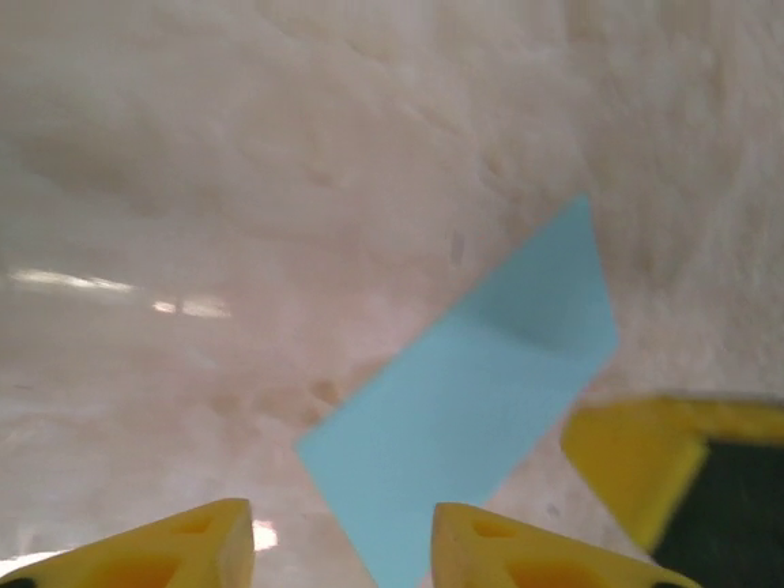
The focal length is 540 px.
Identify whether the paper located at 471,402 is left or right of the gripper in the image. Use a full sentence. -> Horizontally, the paper located at 471,402 is offset from the gripper to the right.
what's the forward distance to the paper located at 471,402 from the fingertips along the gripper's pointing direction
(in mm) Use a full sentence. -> The along-axis distance from the fingertips to the paper located at 471,402 works out to 128 millimeters.
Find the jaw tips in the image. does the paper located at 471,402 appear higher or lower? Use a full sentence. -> The paper located at 471,402 is higher in the image.
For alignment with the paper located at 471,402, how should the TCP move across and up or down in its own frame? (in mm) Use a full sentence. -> The sideways and vertical offset from the gripper's axis to the paper located at 471,402 is 56 millimeters right and 58 millimeters down.
